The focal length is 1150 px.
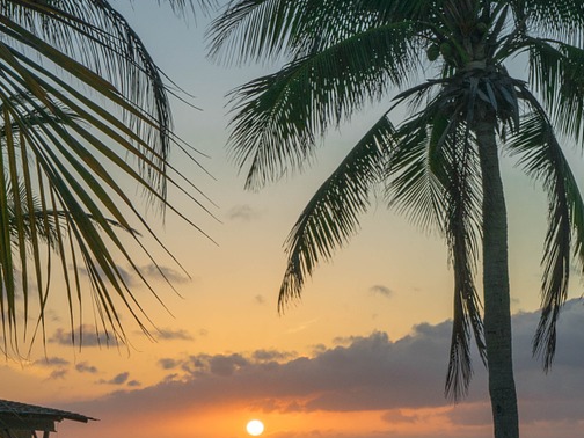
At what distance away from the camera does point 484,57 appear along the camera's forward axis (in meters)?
11.6

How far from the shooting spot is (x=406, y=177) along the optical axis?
13.3 metres

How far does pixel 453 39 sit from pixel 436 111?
2.70ft

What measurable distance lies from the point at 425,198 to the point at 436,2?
265 centimetres

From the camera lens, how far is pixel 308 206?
1182cm

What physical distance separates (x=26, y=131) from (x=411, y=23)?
9.91 meters

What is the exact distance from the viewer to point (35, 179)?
1943 millimetres

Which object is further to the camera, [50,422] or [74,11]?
[50,422]

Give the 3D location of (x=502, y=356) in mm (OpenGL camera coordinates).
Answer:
(2081, -1358, -11196)

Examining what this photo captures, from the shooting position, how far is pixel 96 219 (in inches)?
71.8

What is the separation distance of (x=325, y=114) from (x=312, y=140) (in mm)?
398

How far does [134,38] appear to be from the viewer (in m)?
8.05

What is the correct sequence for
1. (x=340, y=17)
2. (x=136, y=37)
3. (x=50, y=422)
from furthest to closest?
(x=50, y=422) → (x=340, y=17) → (x=136, y=37)

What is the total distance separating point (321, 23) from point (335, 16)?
17cm

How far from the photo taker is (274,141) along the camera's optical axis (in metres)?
12.0

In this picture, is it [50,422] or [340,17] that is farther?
[50,422]

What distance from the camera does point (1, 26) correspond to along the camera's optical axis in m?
1.74

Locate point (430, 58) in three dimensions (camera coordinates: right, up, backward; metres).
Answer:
(1.46, 1.69, -12.04)

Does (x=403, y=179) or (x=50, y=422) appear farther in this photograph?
(x=50, y=422)

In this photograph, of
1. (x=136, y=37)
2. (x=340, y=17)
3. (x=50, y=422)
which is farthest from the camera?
(x=50, y=422)

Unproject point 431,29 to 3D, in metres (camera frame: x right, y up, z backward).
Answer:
(1.44, 1.95, -11.80)

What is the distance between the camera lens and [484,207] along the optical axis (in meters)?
11.5

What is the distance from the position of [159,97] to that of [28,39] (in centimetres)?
599
